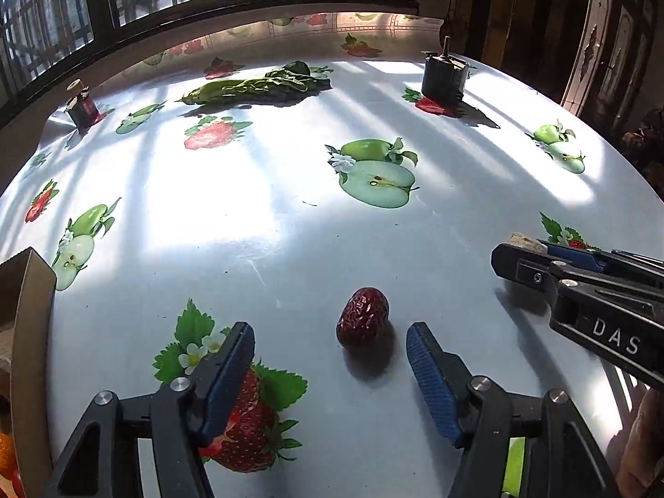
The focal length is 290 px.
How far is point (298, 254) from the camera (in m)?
0.17
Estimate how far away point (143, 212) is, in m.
0.19
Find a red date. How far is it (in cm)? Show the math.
Location: (364, 318)
Edges: (346, 347), (380, 291)
Size in pixels = √((380 − 346)² + (347 − 291)²) = 66 px
Actual size ≈ 3.1 cm
Distance from the camera = focal length × actual size ÷ size in pixels = 290 × 3.1 ÷ 66 = 13.6 cm
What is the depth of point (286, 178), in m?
0.21
